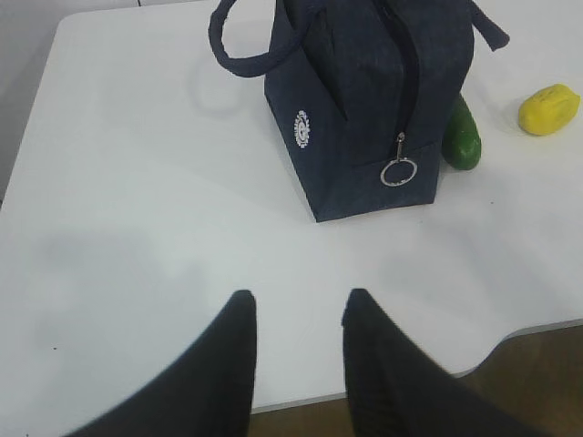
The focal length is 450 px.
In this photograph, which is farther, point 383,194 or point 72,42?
point 72,42

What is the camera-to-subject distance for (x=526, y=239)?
433 mm

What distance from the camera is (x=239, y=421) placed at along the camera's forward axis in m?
0.09

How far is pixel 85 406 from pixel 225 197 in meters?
0.23

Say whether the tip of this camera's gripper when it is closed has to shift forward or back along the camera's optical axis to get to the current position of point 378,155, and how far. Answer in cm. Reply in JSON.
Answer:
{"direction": "forward", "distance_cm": 25.0}

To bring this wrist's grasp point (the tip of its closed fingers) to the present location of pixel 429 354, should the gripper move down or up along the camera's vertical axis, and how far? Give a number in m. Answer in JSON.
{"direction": "down", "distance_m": 0.092}

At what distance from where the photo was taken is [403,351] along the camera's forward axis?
0.282 ft

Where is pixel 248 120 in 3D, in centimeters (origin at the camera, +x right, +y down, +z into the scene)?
(-5.3, -10.1, 54.8)

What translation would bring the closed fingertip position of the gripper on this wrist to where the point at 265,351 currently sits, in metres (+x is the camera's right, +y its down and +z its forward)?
(-0.024, 0.092, 0.256)

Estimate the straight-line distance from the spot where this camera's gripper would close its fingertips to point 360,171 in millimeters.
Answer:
270

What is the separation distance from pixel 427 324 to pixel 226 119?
1.080ft

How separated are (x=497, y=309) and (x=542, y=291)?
4.7cm

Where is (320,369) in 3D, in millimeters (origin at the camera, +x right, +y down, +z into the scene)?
(23, 135, 366)

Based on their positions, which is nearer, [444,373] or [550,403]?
[444,373]

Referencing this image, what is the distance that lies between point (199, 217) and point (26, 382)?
202mm

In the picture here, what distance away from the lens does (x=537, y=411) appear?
352 mm

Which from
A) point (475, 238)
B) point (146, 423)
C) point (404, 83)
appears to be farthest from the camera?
point (475, 238)

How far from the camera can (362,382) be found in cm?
9.5

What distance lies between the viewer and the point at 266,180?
1.605 ft

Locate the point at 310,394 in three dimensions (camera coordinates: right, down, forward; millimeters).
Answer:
(15, 150, 355)

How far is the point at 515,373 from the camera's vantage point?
368 millimetres

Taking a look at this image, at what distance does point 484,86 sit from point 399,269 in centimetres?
29.4

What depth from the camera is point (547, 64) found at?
59.2 centimetres

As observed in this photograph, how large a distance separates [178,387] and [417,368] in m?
0.04

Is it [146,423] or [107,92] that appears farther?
[107,92]

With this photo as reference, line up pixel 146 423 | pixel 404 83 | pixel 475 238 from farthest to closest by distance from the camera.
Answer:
pixel 475 238 → pixel 404 83 → pixel 146 423

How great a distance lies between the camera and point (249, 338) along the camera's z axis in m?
0.10
